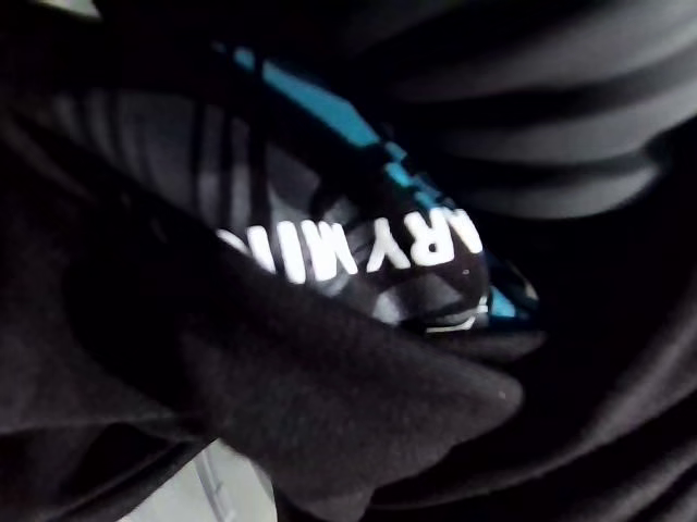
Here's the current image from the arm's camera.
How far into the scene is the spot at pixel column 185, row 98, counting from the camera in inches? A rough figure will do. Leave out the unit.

3

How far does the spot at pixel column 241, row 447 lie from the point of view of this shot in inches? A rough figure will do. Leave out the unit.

2

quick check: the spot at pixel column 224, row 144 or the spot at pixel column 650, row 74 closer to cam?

spot at pixel column 224, row 144

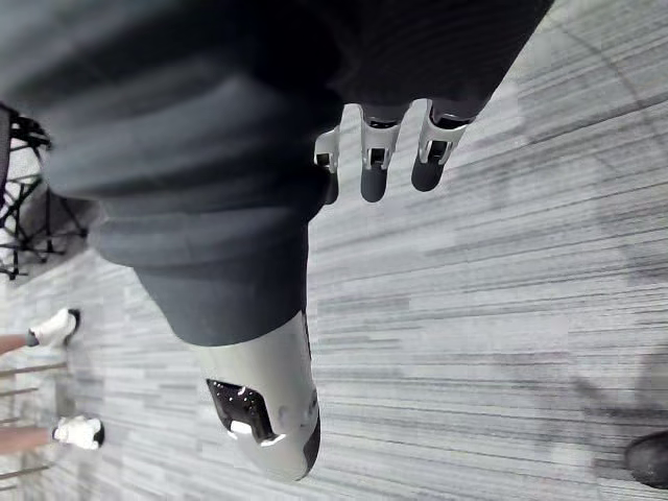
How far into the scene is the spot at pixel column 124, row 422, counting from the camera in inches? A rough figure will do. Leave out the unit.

45

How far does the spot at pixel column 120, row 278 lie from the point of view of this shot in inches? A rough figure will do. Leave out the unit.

50

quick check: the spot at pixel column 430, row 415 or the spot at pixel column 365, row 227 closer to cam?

spot at pixel column 430, row 415

